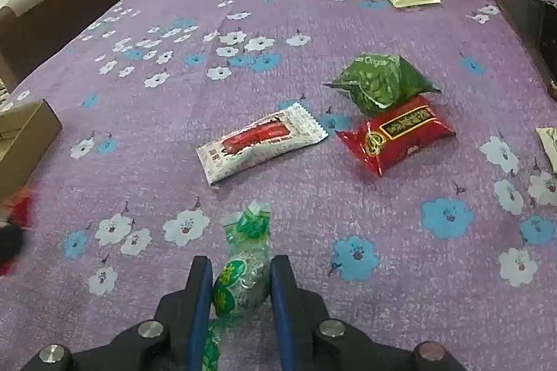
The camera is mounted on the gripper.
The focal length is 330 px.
Sorting the red packet @ (398, 133) and the white-and-red packet @ (258, 146) by pixel x in descending order, which comes first, the white-and-red packet @ (258, 146) or the red packet @ (398, 133)?
Answer: the red packet
If air were blown at the green bag @ (383, 80) from the outside inward toward the photo's middle, which way would the green bag @ (383, 80) be pushed, right or left?
Answer: left
If you slide a card upward over the picture from the bottom, which of the red packet @ (398, 133) or the green-wrapped candy @ (243, 271) disappears later?
Answer: the red packet
By the rule that equal-sized things look smaller with distance, which of two equal-sized objects at these positions would seem largest, the green-wrapped candy @ (243, 271) or the white-and-red packet @ (258, 146)?
Answer: the green-wrapped candy
Compared with the green-wrapped candy @ (243, 271), which side edge of the frame is the red packet @ (398, 133) farther from, left or right?
Answer: left
